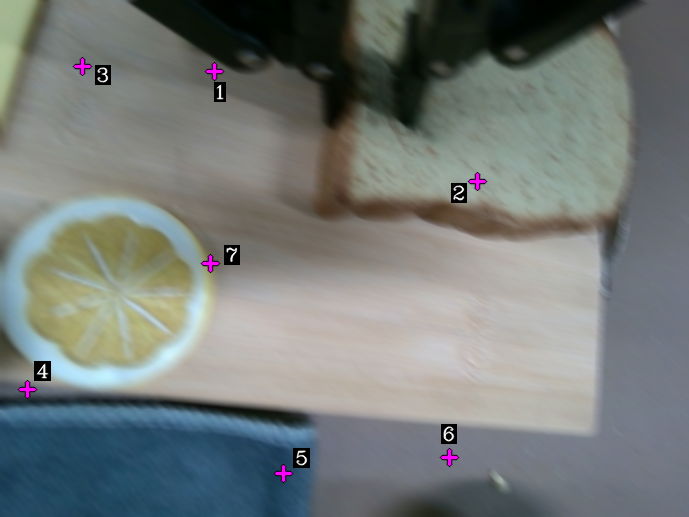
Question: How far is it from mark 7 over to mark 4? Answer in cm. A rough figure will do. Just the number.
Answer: 7

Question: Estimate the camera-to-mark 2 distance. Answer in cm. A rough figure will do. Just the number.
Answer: 16

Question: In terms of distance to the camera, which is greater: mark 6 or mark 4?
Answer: mark 6

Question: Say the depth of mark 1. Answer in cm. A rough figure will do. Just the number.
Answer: 15

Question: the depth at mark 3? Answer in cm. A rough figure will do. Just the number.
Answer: 13

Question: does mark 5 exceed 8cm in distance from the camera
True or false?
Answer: True.

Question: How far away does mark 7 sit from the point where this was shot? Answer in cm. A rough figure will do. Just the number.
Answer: 14

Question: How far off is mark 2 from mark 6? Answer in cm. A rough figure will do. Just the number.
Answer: 11

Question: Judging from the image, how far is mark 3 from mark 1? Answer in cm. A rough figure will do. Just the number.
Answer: 4

